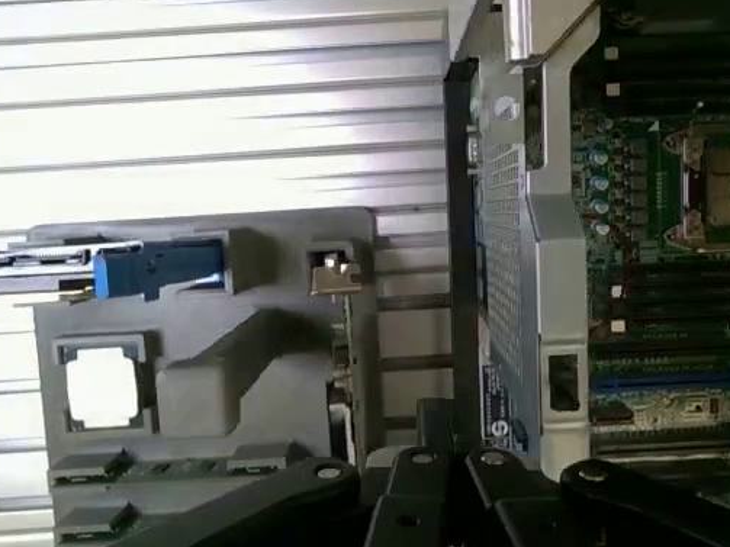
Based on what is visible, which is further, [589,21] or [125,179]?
[125,179]

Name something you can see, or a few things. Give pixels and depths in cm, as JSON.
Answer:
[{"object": "cpu", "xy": [100, 386], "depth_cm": 35.3}]

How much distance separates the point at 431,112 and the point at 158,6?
0.178 metres

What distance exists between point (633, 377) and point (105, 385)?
0.322m

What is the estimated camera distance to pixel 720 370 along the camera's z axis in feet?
1.124

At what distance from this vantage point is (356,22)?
1.126 ft

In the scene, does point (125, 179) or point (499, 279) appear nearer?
point (499, 279)

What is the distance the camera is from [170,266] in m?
0.253

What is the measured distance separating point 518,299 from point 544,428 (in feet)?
0.166

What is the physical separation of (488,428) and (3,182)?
0.338 metres

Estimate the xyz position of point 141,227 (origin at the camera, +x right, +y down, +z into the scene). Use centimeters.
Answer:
(-13.9, -2.9, 36.2)

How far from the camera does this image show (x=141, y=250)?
0.229 meters

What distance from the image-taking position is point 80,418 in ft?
1.166

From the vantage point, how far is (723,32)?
1.051ft

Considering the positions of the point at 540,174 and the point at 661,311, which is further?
the point at 661,311

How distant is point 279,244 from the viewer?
14.01 inches

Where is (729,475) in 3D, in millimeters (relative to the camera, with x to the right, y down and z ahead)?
(230, 128, 348)

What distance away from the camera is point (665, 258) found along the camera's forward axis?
0.337 m
